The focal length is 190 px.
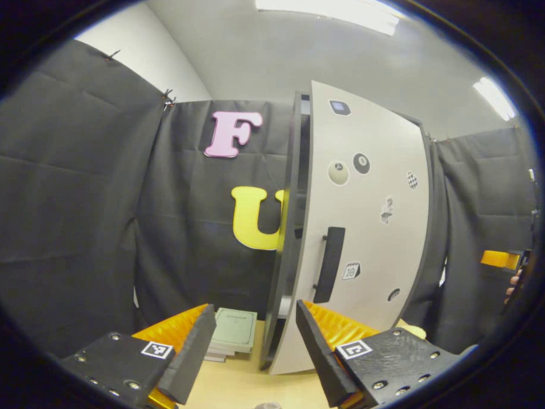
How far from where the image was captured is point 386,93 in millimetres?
1729

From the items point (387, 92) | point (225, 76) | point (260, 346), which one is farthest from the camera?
point (225, 76)

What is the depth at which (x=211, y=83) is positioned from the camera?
2.148 metres

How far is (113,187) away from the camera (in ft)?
2.235

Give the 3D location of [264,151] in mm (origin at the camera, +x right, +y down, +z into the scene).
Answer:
(-41, -321, 990)

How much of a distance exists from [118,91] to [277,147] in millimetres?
1010

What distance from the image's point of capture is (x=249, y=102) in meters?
1.035

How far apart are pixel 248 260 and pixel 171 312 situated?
60.9 centimetres

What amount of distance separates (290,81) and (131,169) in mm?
2279

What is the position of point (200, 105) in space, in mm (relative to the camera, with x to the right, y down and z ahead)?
(-436, -723, 997)

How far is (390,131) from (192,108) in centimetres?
110.0

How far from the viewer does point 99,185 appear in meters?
0.601

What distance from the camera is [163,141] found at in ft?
3.052

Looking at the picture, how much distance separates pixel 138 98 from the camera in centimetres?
74.5

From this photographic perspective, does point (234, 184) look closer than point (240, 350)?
No

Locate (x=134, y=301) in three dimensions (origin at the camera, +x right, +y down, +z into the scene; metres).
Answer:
(-0.805, 0.659, 0.766)

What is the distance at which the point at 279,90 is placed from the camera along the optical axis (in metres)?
2.241

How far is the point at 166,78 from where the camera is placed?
1280 millimetres

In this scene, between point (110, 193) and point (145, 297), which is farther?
point (145, 297)

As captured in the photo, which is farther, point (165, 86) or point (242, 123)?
point (165, 86)

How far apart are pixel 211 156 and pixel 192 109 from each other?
0.422 meters

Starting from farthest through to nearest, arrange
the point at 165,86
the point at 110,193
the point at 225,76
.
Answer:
the point at 225,76
the point at 165,86
the point at 110,193

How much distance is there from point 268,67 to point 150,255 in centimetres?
253.4
